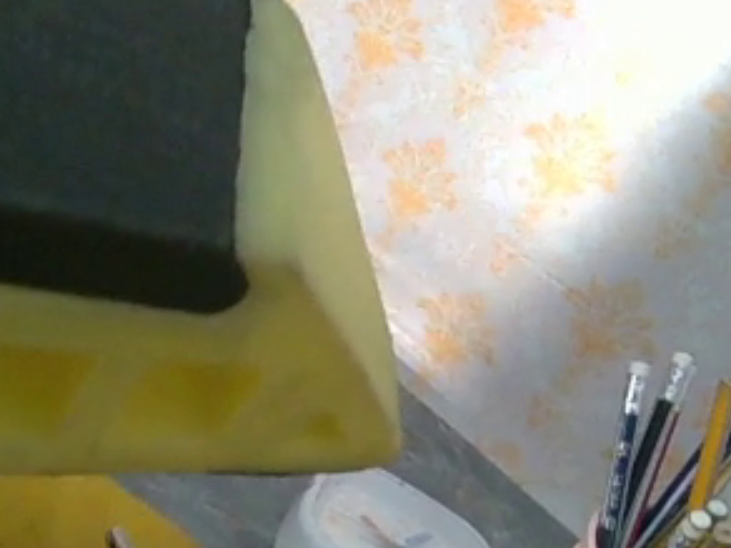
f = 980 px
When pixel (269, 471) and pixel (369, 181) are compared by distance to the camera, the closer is pixel (269, 471).
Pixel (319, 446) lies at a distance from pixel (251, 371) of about 1.5 cm.
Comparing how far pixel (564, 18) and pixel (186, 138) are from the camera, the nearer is pixel (186, 138).
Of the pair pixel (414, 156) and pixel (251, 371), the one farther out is pixel (414, 156).
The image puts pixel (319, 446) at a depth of 7.9 cm.
